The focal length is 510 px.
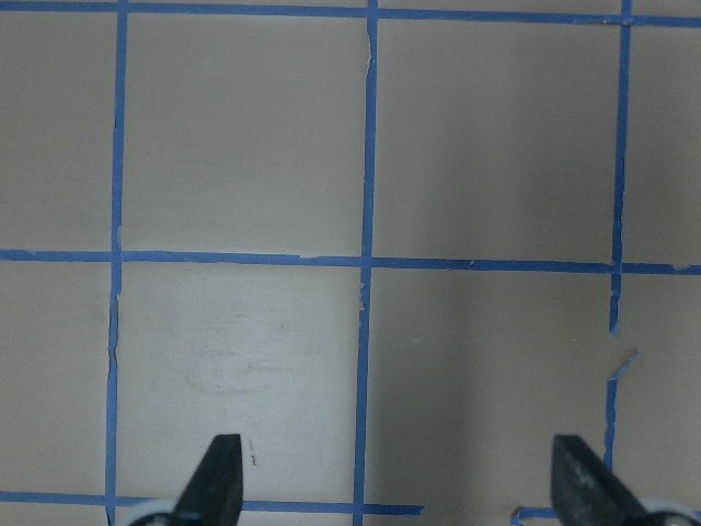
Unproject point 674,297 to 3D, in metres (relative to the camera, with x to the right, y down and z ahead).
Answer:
(0.311, 0.032, 0.491)

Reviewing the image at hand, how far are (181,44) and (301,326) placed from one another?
0.295 metres

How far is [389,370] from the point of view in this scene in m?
0.492

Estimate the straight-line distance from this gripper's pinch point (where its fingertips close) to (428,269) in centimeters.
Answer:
34.0

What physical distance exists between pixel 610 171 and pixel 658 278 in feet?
0.374

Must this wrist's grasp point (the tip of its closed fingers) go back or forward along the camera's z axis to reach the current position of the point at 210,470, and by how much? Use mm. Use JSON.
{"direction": "back", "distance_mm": 36}

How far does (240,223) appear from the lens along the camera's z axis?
0.490 metres

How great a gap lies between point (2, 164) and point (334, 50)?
0.339 meters

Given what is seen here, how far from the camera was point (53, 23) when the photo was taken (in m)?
0.487

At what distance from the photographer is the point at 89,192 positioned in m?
0.490

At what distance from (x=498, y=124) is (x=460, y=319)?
0.192m

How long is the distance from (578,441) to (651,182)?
43.7 cm

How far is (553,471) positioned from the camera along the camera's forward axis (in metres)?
0.145

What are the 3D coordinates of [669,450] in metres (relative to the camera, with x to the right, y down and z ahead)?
(0.309, 0.181, 0.493)

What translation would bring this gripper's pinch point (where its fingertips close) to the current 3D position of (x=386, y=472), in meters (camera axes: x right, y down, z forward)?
(0.019, 0.145, 0.333)

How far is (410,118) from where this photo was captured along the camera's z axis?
48.9cm

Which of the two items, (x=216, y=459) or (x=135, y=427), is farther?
(x=135, y=427)

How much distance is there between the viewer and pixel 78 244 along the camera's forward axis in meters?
0.490

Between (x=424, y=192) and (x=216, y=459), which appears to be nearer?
(x=216, y=459)

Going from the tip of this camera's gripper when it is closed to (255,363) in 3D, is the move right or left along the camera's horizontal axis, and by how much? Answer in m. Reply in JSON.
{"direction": "left", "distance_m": 0.107}

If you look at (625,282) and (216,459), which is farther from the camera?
(625,282)

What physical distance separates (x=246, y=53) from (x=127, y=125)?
13.4 cm

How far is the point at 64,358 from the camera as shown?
0.492 meters

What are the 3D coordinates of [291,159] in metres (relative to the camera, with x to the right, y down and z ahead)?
(-0.059, -0.102, 0.490)

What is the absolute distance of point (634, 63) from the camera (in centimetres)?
48.8
